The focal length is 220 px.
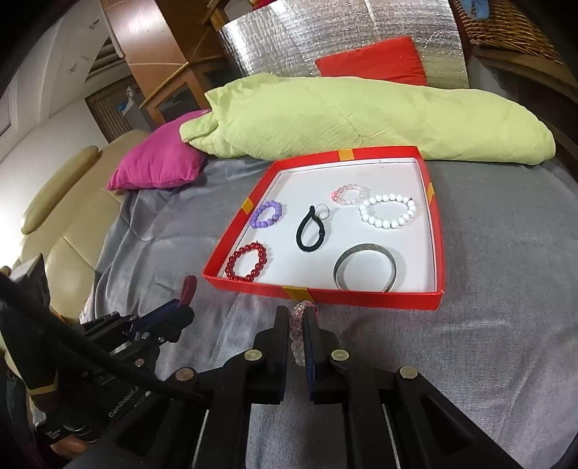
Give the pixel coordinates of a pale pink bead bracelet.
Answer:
(298, 334)

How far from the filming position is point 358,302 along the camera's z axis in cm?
18.8

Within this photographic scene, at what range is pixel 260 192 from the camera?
0.370 metres

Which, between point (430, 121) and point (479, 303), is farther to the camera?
point (430, 121)

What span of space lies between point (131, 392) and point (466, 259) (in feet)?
0.971

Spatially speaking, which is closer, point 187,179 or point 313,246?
point 313,246

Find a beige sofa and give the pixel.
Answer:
(61,202)

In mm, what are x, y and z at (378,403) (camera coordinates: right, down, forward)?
(26, 46, 53)

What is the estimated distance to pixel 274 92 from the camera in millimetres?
369

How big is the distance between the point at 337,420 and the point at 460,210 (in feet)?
0.880

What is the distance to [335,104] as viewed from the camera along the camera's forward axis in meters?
0.316

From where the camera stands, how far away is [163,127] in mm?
618

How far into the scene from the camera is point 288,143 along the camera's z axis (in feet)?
1.295

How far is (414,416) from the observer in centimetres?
4.6

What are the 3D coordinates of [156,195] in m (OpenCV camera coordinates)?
(-0.444, -0.192, 0.607)

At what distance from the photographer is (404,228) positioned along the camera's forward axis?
0.742 ft

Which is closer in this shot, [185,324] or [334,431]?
[334,431]

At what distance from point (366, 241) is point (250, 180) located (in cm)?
33.7

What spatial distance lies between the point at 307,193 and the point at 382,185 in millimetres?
116
